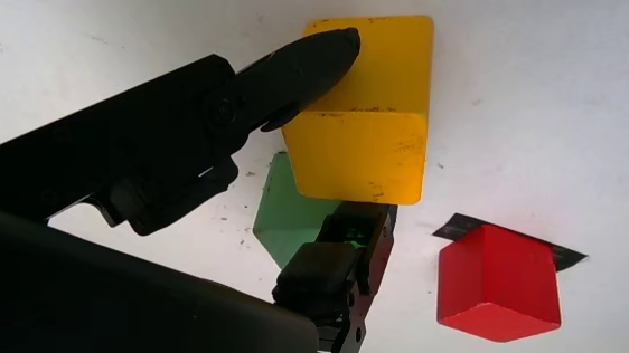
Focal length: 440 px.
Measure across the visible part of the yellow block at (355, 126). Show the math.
Real span ≈ 6.6 cm
Edges: (350, 200), (363, 18)
Apparent span = √((363 - 350)² + (200 - 18)²) = 182 px
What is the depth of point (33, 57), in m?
0.218
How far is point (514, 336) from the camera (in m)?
0.254
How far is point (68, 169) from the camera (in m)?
0.074
